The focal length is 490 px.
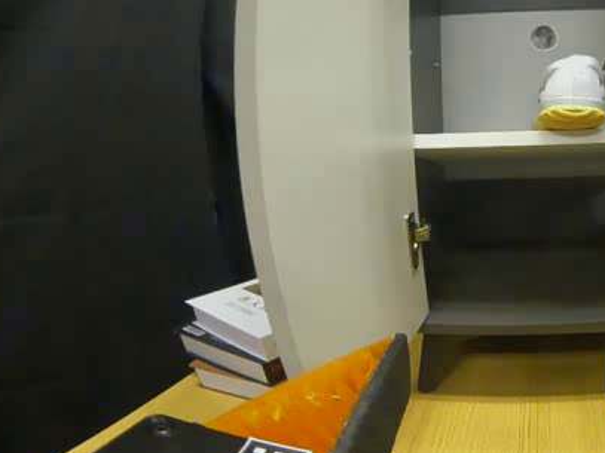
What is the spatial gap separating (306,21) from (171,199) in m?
0.747

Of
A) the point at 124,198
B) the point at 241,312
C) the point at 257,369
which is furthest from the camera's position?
the point at 124,198

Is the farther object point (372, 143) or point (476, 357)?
point (476, 357)

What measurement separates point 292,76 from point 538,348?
0.509 m

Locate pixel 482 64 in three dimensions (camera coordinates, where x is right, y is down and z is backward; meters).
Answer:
(0.254, -0.269, -0.618)

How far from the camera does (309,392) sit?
5.08 inches

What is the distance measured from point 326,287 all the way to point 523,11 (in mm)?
562

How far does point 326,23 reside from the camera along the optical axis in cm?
26.5

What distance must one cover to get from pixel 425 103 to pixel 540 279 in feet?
0.895

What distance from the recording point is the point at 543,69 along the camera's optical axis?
0.578 metres

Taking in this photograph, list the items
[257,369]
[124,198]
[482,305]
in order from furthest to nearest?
[124,198]
[257,369]
[482,305]

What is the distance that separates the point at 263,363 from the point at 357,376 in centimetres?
42.1

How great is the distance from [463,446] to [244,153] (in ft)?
1.248

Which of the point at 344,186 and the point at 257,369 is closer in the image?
the point at 344,186

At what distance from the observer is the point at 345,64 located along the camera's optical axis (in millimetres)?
296

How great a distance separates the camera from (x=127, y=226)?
2.880 ft

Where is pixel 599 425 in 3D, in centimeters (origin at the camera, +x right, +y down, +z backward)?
(26.0, 24.7, -37.6)

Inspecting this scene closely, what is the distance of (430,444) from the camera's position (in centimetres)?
42.7

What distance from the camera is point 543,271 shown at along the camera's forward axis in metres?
0.513

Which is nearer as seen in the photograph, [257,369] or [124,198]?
[257,369]

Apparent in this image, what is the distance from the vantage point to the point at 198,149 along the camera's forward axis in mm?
970

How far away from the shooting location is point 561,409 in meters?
0.421

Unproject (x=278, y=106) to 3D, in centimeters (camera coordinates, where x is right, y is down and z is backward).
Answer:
(-1.4, -6.5, -23.1)
